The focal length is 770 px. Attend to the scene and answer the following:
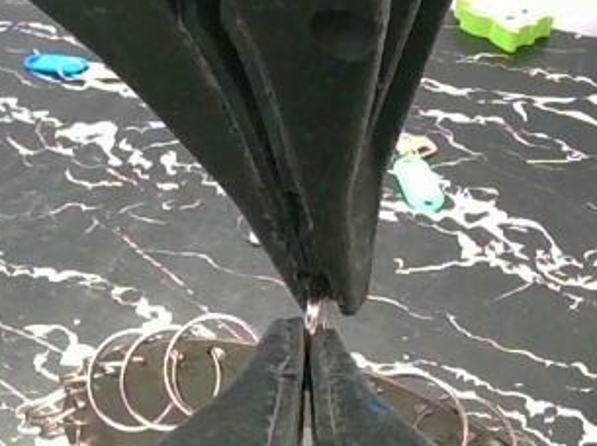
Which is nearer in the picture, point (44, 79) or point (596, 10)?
point (44, 79)

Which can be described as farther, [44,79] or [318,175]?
[44,79]

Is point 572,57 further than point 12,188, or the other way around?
point 572,57

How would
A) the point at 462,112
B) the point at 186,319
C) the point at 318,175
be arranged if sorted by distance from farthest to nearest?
the point at 462,112, the point at 186,319, the point at 318,175

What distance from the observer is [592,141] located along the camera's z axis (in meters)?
0.519

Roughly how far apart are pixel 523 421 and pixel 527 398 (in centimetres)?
1.4

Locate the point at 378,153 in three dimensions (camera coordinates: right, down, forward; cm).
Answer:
(1.5, -1.3, 14.6)

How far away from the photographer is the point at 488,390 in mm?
371

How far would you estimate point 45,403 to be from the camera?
36.5 centimetres

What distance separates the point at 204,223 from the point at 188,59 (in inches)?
14.33

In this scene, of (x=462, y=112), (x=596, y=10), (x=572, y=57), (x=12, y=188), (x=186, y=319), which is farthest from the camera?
(x=596, y=10)

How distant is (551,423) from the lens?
358mm

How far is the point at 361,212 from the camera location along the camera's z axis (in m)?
0.136

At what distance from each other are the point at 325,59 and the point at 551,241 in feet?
1.266

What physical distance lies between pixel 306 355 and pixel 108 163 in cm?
39.2

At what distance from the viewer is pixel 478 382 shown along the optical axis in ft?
1.230

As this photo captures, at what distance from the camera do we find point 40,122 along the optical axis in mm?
531

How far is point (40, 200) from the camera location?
0.472m

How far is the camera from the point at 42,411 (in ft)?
1.189

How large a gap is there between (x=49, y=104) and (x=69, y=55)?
0.064m

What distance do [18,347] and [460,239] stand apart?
0.821 feet

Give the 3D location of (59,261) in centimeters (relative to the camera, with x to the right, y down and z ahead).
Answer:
(-13.4, 2.2, 43.5)

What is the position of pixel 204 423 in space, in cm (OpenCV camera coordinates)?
(-1.1, 2.5, 9.4)
